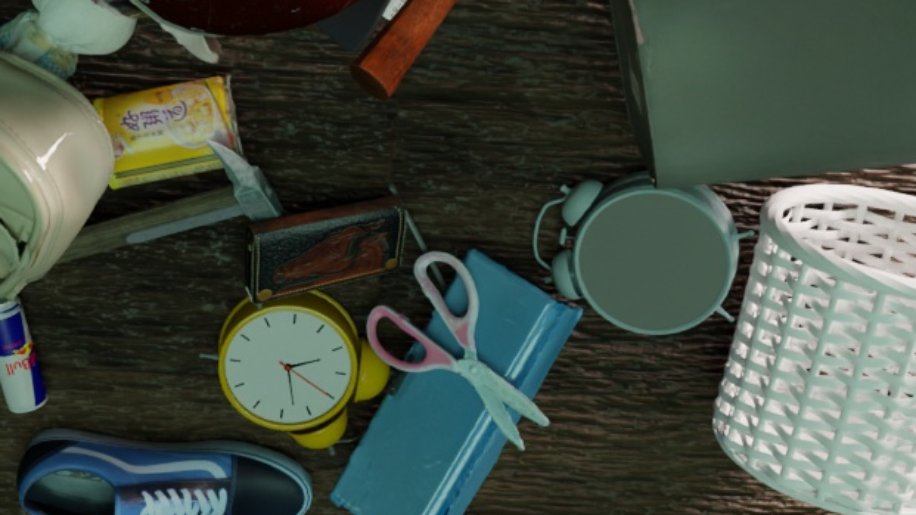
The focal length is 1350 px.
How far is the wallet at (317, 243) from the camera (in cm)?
102.4
